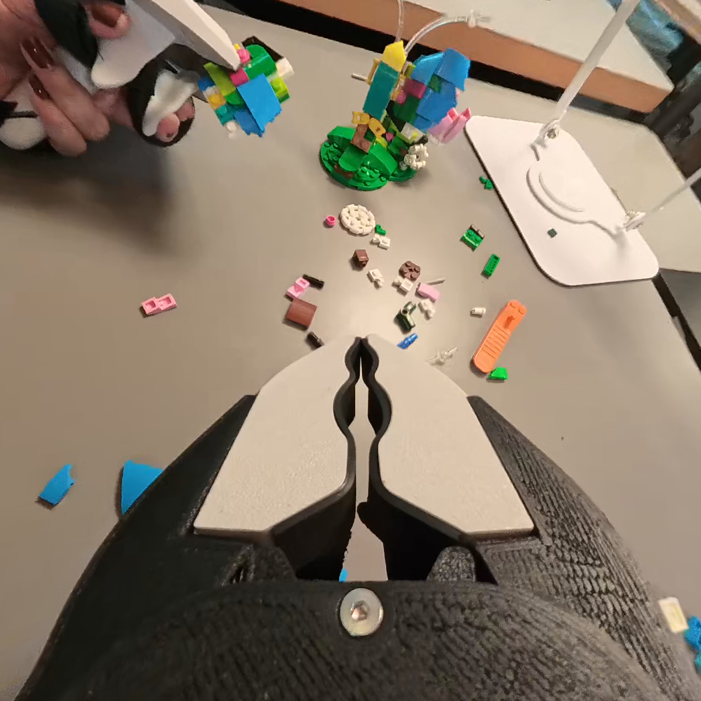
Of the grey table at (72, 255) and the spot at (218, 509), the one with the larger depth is the grey table at (72, 255).
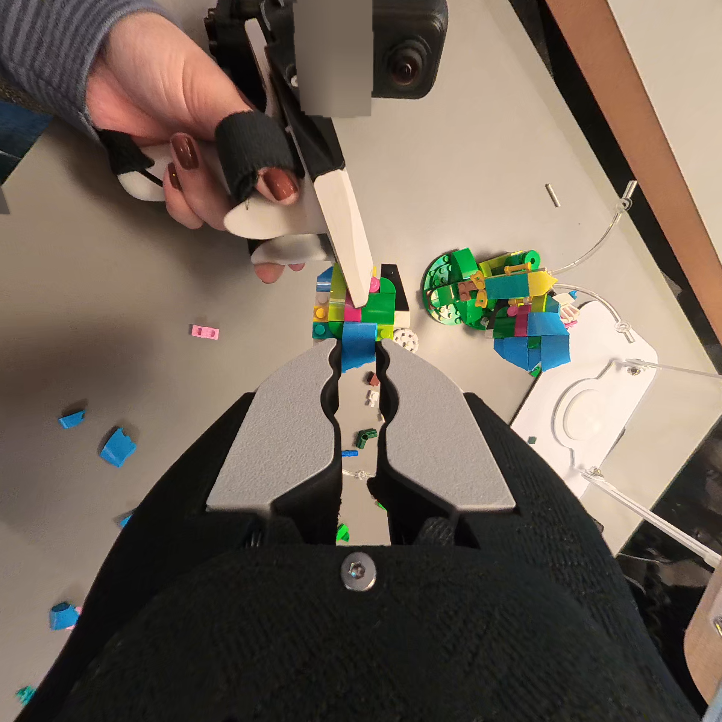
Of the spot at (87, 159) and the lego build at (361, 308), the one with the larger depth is the spot at (87, 159).
